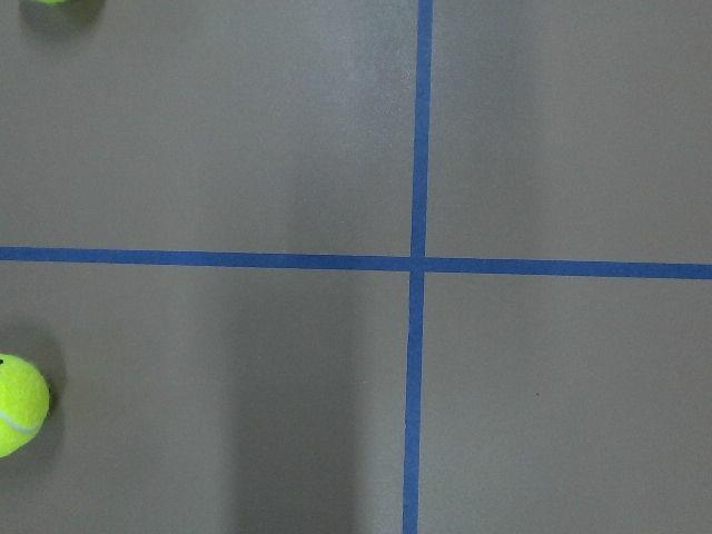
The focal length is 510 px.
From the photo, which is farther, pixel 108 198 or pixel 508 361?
pixel 108 198

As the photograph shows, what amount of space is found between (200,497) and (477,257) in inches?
9.96

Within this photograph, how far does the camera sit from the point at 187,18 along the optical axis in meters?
0.378

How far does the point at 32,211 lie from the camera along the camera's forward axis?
37.8 cm

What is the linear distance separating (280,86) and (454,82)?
0.123 meters

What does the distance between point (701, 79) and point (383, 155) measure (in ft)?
0.721

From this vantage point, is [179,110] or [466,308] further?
[179,110]

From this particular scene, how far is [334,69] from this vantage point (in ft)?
1.202

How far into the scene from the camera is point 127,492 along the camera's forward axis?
359mm

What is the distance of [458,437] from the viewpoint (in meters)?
0.343

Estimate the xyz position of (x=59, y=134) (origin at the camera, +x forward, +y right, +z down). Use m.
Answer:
(0.381, -0.220, -0.097)

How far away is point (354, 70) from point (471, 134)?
94 mm

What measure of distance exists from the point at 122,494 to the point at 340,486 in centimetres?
15.4

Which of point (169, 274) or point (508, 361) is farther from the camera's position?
point (169, 274)

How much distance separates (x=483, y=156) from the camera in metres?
0.353

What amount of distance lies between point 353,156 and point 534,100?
13.0 cm

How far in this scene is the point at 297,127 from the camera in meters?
0.366

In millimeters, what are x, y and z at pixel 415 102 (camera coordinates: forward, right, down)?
(360, 42, -114)

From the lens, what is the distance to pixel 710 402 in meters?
0.332

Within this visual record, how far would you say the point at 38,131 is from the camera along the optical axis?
1.254 feet

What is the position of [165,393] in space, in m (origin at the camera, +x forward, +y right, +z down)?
(0.362, -0.135, 0.090)
